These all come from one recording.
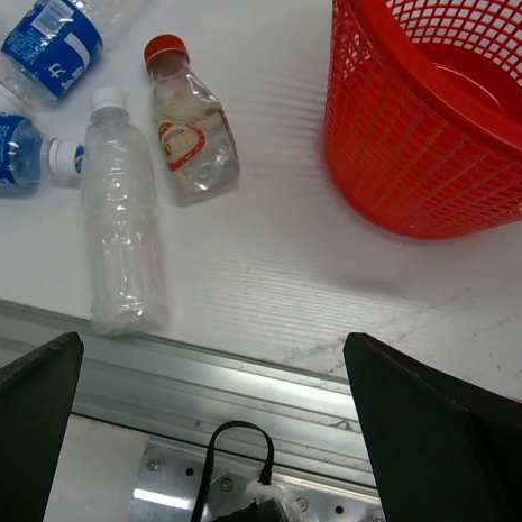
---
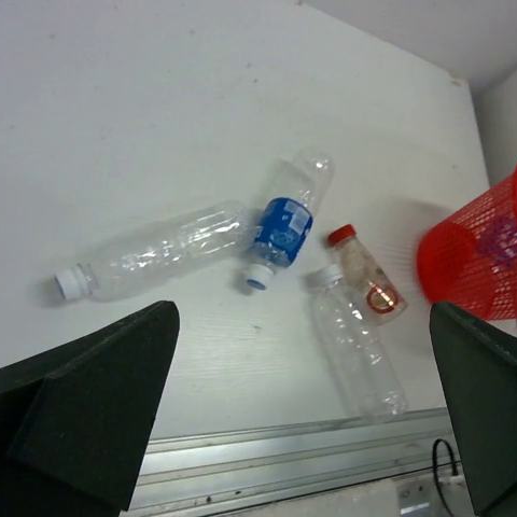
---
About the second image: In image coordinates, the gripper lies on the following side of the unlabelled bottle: left.
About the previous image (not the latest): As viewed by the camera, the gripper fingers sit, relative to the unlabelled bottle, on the right.
